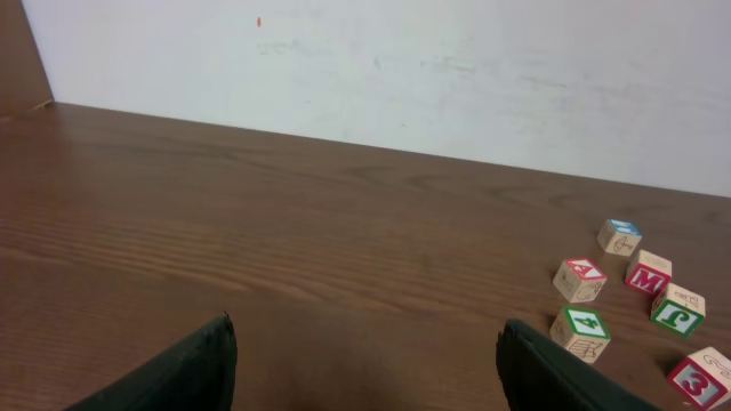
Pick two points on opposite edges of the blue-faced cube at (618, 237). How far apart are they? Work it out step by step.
Actual size ≈ 3.8 cm
Edges: (615, 254), (622, 221)
Size in pixels = sqrt((622 - 615)^2 + (254 - 221)^2) = 34 px
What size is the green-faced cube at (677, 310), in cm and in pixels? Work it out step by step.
Actual size ≈ 3.9 cm
Edges: (670, 329), (687, 290)
Size in pixels = sqrt((687 - 670)^2 + (329 - 290)^2) = 43 px
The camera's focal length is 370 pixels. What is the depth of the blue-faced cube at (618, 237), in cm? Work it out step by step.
Depth = focal length * actual size / size in pixels = 370 * 3.8 / 34 = 41.4 cm
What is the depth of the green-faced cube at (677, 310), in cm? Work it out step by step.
Depth = focal length * actual size / size in pixels = 370 * 3.9 / 43 = 33.6 cm
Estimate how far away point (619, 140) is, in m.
0.573
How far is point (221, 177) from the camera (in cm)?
47.7
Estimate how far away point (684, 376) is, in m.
0.280
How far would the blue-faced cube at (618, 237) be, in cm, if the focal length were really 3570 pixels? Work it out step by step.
Depth = focal length * actual size / size in pixels = 3570 * 3.8 / 34 = 399.0 cm
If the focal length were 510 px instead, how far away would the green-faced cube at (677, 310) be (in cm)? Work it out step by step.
Depth = focal length * actual size / size in pixels = 510 * 3.9 / 43 = 46.3 cm
